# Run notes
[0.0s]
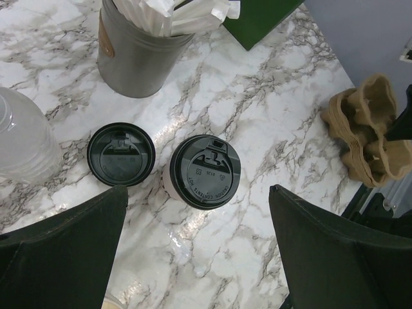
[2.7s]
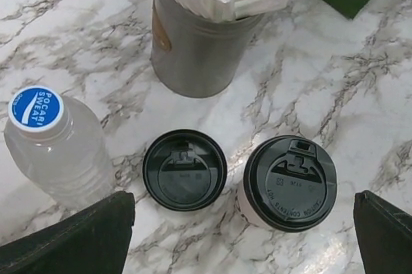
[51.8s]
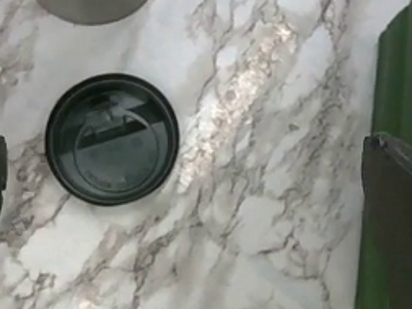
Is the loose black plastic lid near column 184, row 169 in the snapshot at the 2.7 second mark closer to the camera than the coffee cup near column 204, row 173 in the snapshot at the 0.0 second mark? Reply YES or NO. NO
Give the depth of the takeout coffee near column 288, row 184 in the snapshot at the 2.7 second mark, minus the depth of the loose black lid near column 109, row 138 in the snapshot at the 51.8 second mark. -4.0 inches
